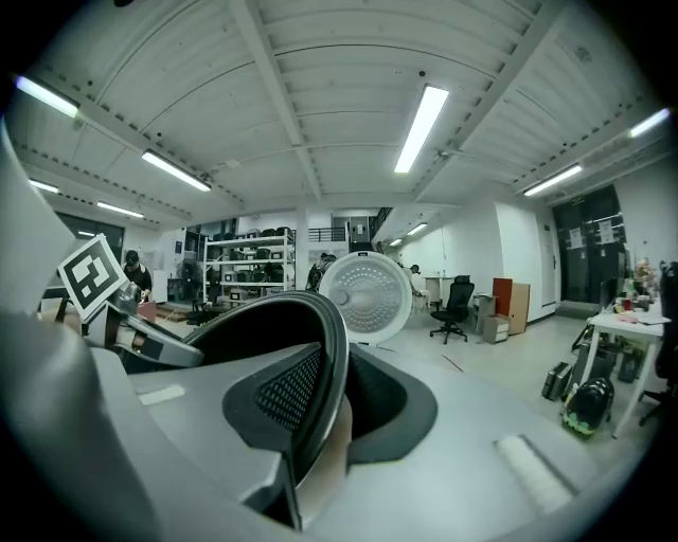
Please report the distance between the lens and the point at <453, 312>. 2.39 metres
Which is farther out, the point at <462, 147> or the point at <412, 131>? The point at <462, 147>
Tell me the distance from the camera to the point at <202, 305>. 2.24 metres
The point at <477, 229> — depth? 2.63 metres
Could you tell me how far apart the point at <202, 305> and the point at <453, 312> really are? 4.36 metres
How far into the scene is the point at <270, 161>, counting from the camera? 2.11 metres
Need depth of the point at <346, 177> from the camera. 2.66 metres
